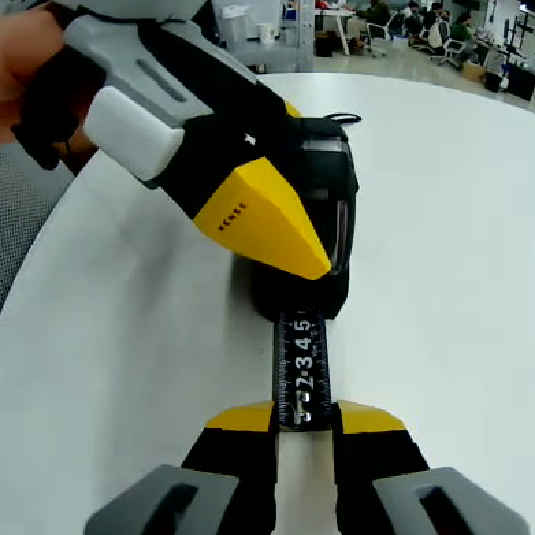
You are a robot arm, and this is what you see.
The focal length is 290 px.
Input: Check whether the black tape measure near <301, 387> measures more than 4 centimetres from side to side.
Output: no
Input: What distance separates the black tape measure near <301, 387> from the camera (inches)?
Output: approx. 4.5 inches
